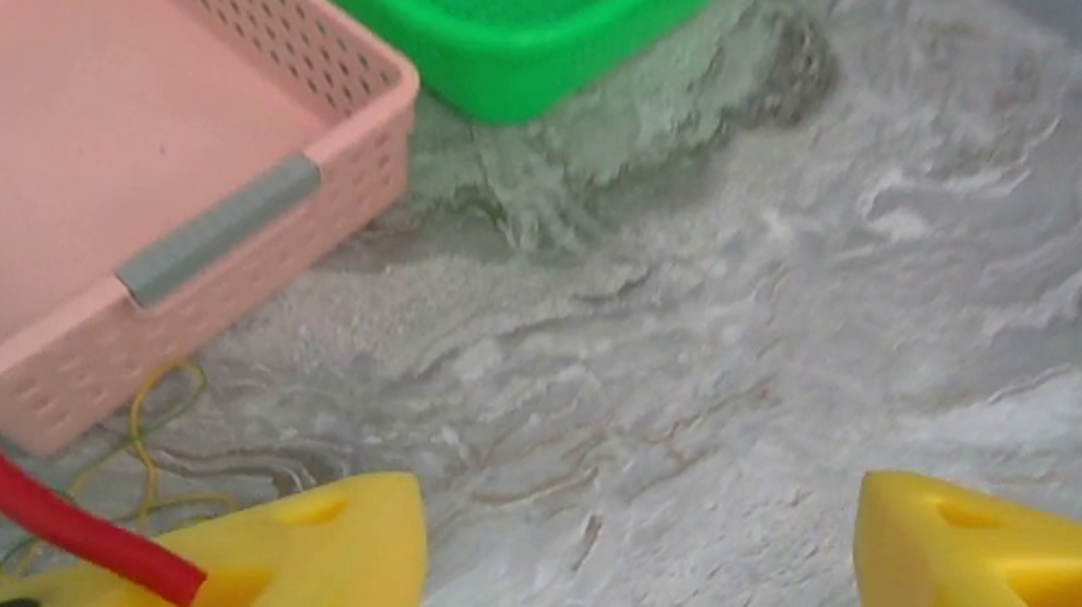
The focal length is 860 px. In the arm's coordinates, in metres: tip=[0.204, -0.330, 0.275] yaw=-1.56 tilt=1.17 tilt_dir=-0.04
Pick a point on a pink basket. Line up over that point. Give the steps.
Pink basket: at (158, 125)
Going straight down, the gripper lands: below the image
Error right in the image ≈ -0.217 m
Error up in the image ≈ 0.278 m
Image right, in the arm's axes = (cos(yaw), sin(yaw)) = (cos(-1.56), sin(-1.56)) = (0.011, -1.000)
Image up, in the arm's axes = (-sin(yaw), cos(yaw)) = (1.000, 0.011)
Move = error right × image right + error up × image up = -0.217 × (0.011, -1.000) + 0.278 × (1.000, 0.011) = (0.276, 0.220) m
Goal = tip + move = (0.204, -0.330) + (0.276, 0.220) = (0.480, -0.110) m
Distance to move = √(0.276² + 0.220²) = 0.353 m
Lined up before moving (within 0.02 m)? 0.353 ≥ 0.02, so no
